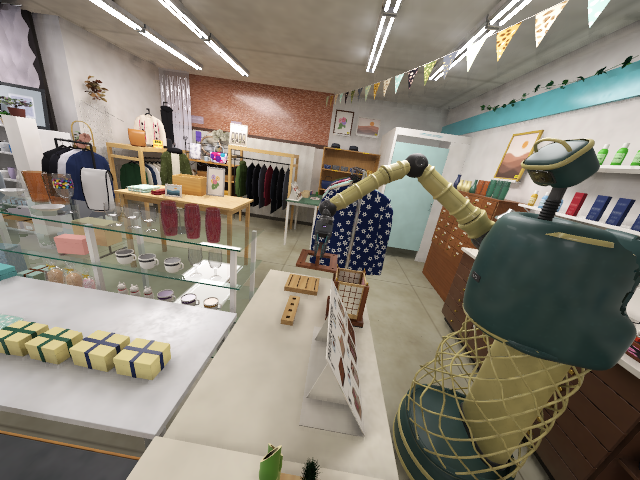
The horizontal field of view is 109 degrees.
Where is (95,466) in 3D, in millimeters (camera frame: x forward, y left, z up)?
(546, 539, -543)

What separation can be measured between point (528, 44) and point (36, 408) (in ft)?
12.230

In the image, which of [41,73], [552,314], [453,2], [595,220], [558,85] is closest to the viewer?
[552,314]

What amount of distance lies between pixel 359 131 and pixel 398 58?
6.274ft

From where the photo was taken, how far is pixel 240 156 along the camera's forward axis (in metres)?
4.371

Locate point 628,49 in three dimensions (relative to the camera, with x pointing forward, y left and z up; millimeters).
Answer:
(1620, -2197, 1357)

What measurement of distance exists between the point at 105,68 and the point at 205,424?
5.120m

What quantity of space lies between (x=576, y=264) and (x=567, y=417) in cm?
105.4

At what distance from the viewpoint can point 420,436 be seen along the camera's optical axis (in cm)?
118.0

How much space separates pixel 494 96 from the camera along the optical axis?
119.59 inches

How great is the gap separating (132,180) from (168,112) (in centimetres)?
147.0

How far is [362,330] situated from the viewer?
42.47 inches

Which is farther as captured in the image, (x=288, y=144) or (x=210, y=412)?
(x=288, y=144)

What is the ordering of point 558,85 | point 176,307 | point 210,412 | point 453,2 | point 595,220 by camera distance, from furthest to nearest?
point 558,85 > point 453,2 > point 595,220 > point 176,307 > point 210,412

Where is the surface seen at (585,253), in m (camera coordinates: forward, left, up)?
(0.717, -0.837, -0.043)

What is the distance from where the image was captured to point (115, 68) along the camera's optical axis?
3.591m

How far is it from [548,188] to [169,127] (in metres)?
5.630

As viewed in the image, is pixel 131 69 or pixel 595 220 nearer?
pixel 595 220

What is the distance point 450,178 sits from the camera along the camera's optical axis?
11.849ft

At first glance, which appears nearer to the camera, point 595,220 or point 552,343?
point 552,343

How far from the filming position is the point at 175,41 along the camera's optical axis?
3.068 metres

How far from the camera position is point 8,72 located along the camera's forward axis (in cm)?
292.7

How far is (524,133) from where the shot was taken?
7.898 ft
